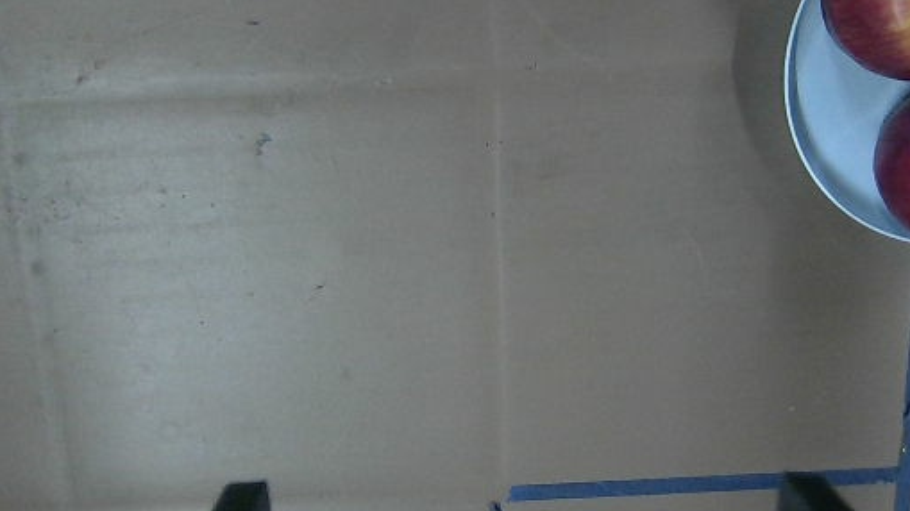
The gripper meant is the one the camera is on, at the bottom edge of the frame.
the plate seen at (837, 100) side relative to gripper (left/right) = right
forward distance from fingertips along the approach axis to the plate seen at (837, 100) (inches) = 10.6
